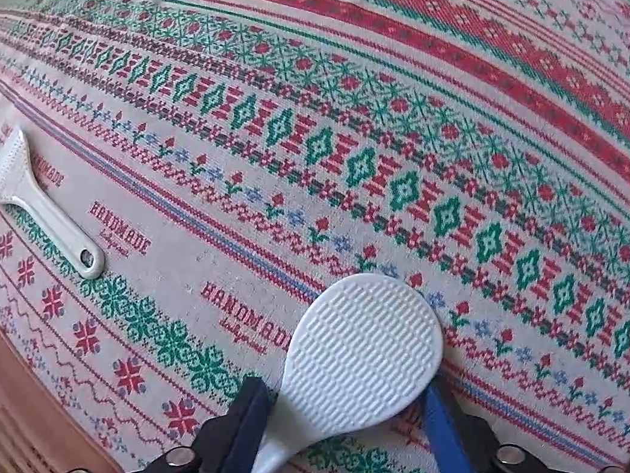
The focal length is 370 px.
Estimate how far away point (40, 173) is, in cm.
13.8
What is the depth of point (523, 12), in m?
0.130
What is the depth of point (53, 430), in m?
0.117
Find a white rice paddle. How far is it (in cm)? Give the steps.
Location: (366, 349)
Edge pixels: (296, 328), (353, 431)
Span in the image = sqrt((353 - 296)**2 + (431 - 328)**2) = 118 px
Physical span ~ 4.0 cm
Distance = focal length * physical span / span in the image = 370 * 4.0 / 118 = 12.5 cm
